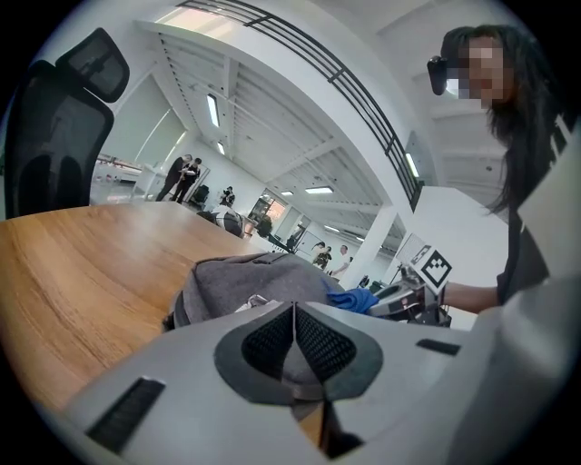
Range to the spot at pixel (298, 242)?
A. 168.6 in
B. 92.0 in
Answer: A. 168.6 in
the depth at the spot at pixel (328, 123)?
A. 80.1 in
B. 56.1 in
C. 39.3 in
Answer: B. 56.1 in
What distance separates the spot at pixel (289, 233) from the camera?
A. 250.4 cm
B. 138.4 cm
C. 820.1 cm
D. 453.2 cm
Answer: D. 453.2 cm
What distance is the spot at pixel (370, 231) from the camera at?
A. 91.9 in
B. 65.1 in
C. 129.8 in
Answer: A. 91.9 in
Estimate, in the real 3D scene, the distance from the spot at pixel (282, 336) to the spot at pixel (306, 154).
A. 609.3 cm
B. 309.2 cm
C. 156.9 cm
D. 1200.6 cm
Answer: B. 309.2 cm
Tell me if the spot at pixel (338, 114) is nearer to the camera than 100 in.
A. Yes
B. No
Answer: A. Yes
